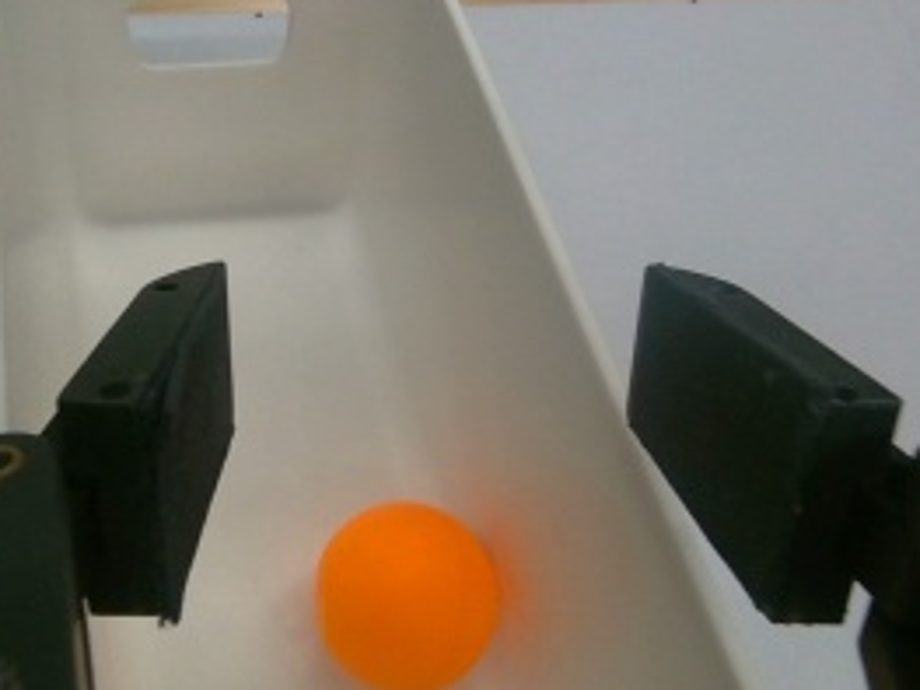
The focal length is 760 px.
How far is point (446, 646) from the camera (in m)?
0.17
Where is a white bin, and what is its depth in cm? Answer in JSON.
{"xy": [316, 166], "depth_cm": 23.7}
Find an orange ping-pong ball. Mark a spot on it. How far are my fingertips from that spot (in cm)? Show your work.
Where the fingertips would meet: at (424, 325), depth: about 11.2 cm
Orange ping-pong ball: at (404, 579), depth: about 16.8 cm
Forward = object depth - fingertip depth = 16.8 - 11.2 = 5.6 cm
Right of the fingertips: about 0.1 cm
Down from the fingertips: about 5.7 cm
Distance = sqrt(forward^2 + right^2 + down^2) = sqrt(5.6^2 + 0.1^2 + 5.7^2) = 8.0 cm
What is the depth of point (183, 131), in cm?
21.7
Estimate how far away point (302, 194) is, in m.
0.24
